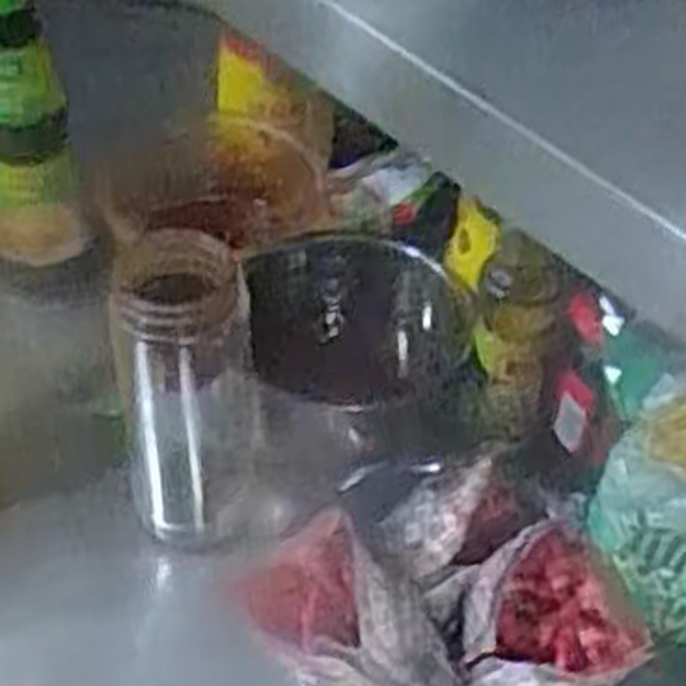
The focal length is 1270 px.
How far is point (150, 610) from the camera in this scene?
2.260 ft

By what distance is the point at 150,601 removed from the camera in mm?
690

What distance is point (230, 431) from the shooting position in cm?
66.1

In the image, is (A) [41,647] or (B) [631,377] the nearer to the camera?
(B) [631,377]

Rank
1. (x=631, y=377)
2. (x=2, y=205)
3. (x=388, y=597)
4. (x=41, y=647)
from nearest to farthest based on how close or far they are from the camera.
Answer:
(x=388, y=597)
(x=631, y=377)
(x=41, y=647)
(x=2, y=205)

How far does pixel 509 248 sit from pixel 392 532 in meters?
0.150

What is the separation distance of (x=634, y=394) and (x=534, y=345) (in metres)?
0.062

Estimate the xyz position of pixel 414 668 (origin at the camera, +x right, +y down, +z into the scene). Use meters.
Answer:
(0.032, 0.147, 0.572)

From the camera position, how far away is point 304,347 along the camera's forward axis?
76.9 centimetres

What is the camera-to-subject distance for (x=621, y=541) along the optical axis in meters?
0.627

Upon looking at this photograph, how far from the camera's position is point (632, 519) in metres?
0.621

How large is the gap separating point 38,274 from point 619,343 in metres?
0.387

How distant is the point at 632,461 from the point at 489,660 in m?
0.120

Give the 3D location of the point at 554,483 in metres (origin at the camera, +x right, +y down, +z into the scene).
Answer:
(0.115, 0.077, 0.692)

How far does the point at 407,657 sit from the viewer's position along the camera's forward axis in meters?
0.569

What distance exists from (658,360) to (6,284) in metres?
0.421

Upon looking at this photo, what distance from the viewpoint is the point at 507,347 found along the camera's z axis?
653mm

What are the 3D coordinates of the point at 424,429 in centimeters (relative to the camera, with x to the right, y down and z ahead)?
(4.5, 4.8, 70.2)

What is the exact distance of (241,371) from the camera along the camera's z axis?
63.4cm

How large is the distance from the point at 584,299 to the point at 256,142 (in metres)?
0.268

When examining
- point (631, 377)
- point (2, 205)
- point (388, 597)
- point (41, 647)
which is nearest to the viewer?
point (388, 597)

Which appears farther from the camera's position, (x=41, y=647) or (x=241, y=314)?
(x=41, y=647)

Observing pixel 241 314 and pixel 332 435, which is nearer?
pixel 241 314
